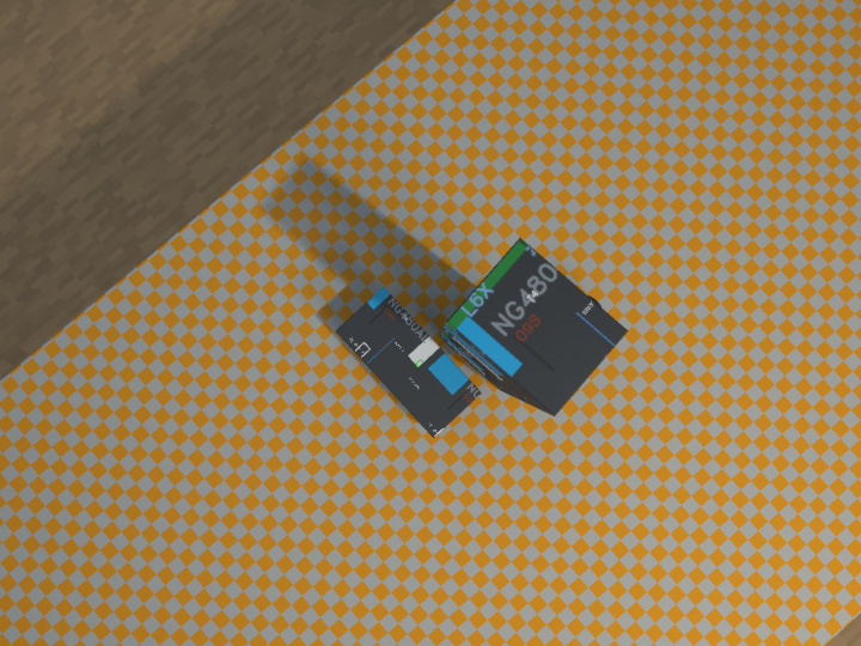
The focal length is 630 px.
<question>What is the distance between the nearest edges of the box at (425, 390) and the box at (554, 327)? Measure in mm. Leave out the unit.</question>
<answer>7</answer>
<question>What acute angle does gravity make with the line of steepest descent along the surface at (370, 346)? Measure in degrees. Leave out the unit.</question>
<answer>90</answer>
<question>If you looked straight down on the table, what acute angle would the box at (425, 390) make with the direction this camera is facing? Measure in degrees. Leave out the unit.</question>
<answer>43</answer>
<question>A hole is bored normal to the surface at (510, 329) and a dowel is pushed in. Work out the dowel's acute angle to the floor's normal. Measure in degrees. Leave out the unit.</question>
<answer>0</answer>
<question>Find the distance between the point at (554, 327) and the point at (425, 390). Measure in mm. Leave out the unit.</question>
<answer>231</answer>
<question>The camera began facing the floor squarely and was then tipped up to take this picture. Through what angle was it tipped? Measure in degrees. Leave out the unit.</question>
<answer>3</answer>
